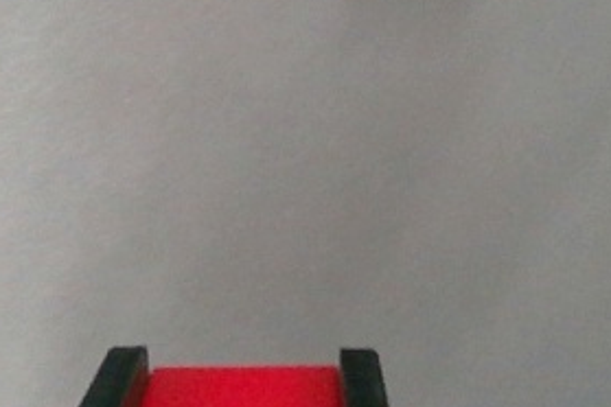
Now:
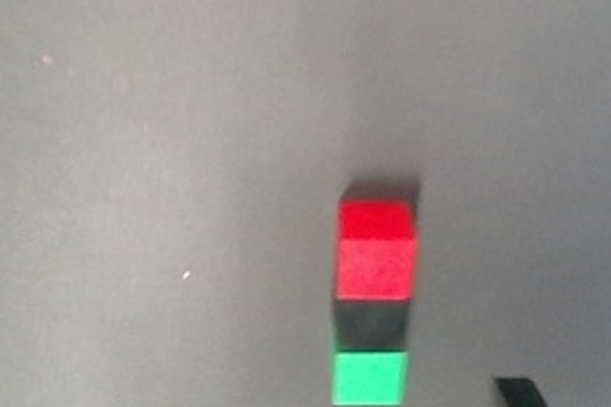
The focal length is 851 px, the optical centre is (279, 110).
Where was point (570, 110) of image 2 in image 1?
out of view
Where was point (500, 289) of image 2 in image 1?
out of view
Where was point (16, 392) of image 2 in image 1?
out of view
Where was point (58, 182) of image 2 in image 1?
out of view
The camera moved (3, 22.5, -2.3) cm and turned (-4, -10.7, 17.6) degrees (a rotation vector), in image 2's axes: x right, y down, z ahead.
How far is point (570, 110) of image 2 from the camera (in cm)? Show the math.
Same point in image 1: out of view, so can't triangulate
Estimated depth ≈ 41.1 cm
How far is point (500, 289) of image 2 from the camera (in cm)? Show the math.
Same point in image 1: out of view, so can't triangulate
Estimated depth ≈ 45.4 cm
